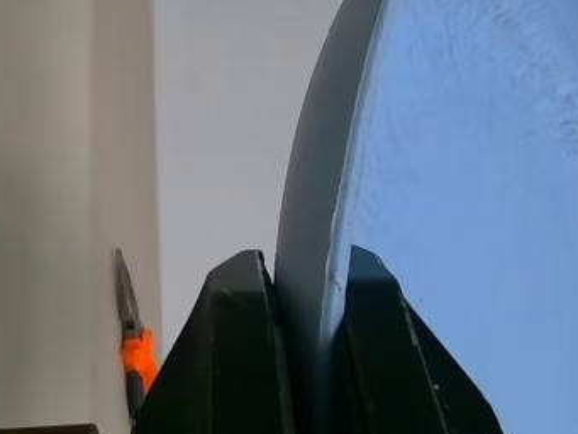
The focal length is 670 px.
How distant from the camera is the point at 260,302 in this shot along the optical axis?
75 mm

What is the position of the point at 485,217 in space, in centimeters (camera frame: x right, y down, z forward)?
(4.5, 0.0, 16.2)

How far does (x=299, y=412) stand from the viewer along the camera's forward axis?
0.072 meters

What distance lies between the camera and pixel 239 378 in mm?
66

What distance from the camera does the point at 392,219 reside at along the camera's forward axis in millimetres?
129

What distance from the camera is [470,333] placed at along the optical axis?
150 mm

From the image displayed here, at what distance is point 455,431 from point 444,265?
0.081 m

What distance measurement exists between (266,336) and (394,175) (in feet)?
0.222

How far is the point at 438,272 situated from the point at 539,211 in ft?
0.200

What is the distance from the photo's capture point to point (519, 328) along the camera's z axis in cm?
17.3

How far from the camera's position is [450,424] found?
0.216ft

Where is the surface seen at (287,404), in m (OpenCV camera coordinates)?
(0.000, 0.019, 0.067)

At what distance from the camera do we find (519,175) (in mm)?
179

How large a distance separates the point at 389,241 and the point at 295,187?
0.048 m

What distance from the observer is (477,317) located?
0.154 m

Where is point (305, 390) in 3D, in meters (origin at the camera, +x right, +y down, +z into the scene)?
(0.002, 0.019, 0.072)

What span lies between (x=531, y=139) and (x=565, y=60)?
29 millimetres

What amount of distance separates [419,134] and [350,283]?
7.1 centimetres
